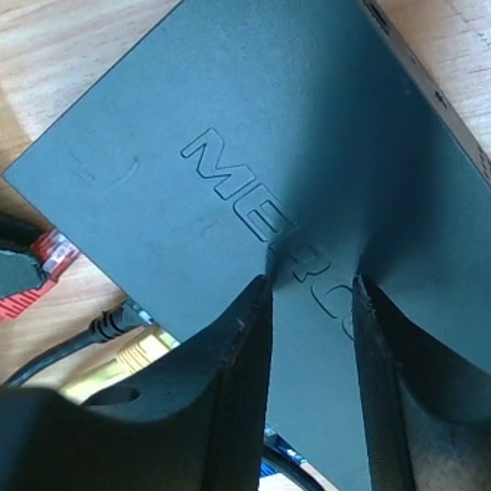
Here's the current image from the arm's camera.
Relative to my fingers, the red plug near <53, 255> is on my left.
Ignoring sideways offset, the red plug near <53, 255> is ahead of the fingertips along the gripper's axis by 2.4 centimeters.
